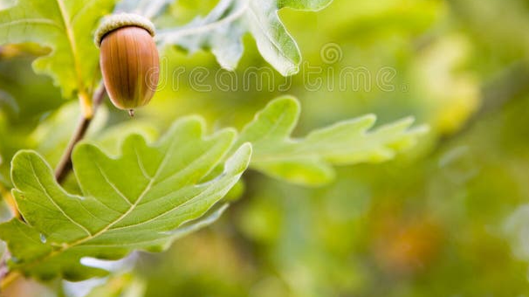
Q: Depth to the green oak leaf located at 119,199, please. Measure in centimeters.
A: It's 25.5cm away.
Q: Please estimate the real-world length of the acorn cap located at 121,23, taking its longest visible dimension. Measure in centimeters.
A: close to 1.5cm
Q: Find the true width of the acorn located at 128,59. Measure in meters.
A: Approximately 0.016m.
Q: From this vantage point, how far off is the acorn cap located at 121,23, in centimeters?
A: Approximately 27.0cm.
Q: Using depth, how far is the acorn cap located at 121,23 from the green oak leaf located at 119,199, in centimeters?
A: Straight line: 4.9cm.
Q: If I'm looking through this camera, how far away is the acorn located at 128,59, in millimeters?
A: I'd say 261mm.
